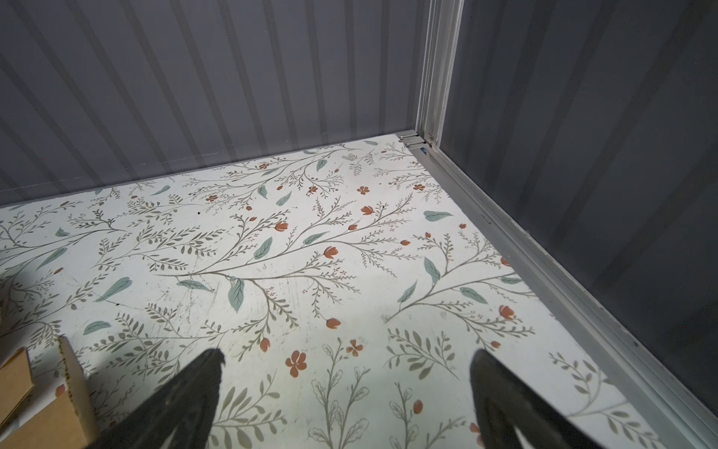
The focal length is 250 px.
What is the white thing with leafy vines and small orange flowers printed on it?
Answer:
It's a flat work surface with a floral pattern.
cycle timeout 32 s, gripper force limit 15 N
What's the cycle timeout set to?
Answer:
32 s
Depth of pixel [470, 126] from the viewer in centimeters? Digits only.
Answer:
39.1
what depth is the spot @ [74, 392] at
(Unit: centimeters) Digits only.
Answer:
15.7
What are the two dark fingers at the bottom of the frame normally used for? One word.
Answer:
Gripping
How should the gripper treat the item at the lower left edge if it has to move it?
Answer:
Grip gently, avoid crushing it
